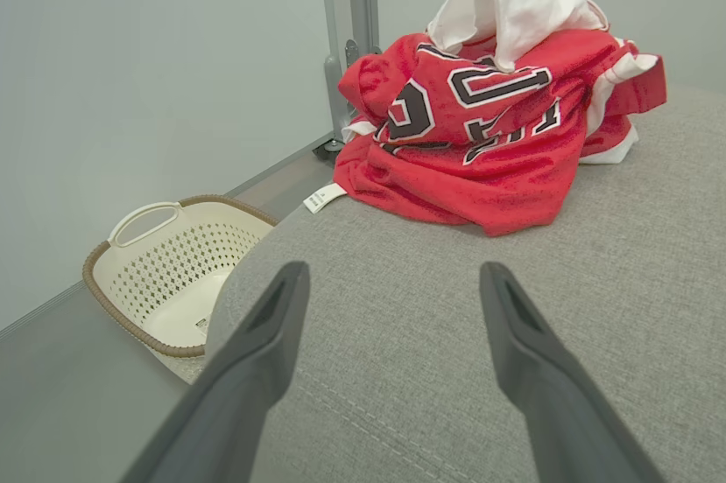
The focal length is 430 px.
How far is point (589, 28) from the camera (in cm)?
27.0
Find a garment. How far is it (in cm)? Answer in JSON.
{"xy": [483, 118], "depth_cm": 25.6}
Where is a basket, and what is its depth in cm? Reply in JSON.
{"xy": [153, 276], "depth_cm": 64.7}
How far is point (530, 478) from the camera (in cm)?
17.3
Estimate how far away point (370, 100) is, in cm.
28.8
